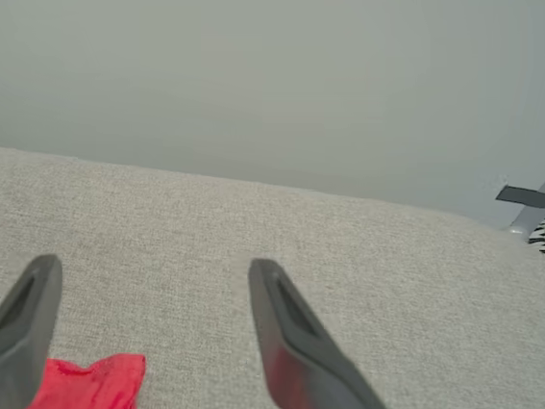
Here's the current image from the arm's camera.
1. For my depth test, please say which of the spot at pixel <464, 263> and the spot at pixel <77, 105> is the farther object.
The spot at pixel <77, 105> is deeper.
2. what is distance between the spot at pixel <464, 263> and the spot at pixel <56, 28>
Around 42.1 centimetres.
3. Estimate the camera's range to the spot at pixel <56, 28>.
The camera is 45.7 centimetres from the spot at pixel <56, 28>.
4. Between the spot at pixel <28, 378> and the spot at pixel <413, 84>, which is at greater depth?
The spot at pixel <413, 84> lies farther out.
